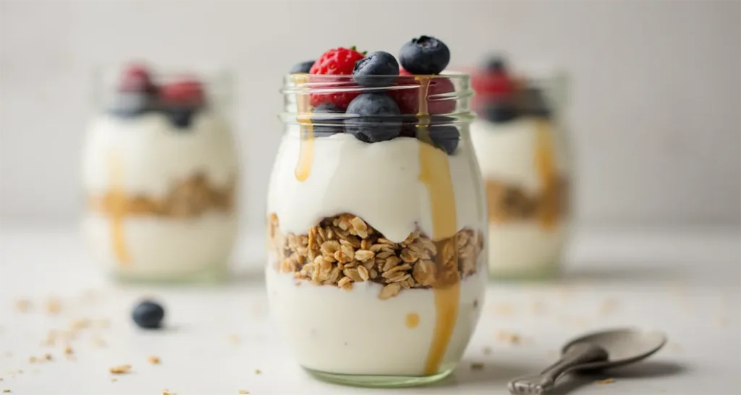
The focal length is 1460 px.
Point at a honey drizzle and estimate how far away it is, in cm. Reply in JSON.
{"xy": [439, 234], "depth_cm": 46.1}
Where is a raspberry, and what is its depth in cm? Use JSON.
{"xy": [335, 68], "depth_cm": 46.7}
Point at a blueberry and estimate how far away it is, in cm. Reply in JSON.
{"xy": [373, 118], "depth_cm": 45.5}
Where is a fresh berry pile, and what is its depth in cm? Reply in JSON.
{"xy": [382, 93], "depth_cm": 45.7}
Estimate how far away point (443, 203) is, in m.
0.46
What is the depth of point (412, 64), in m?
0.47
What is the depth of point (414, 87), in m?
0.46
